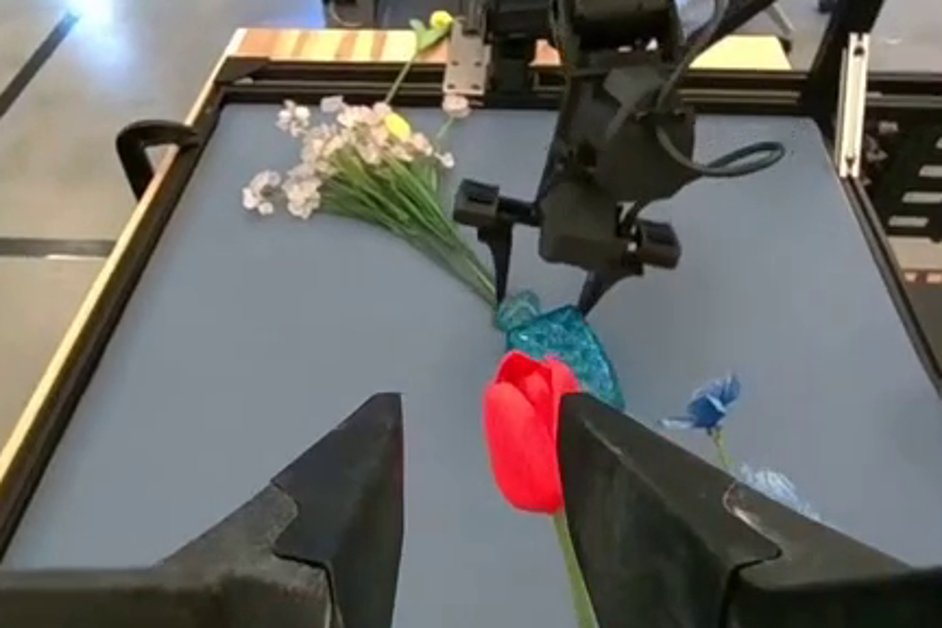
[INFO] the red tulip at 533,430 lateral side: right
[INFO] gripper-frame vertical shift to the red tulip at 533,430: down 4.6 cm
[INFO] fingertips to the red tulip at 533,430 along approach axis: 8.0 cm
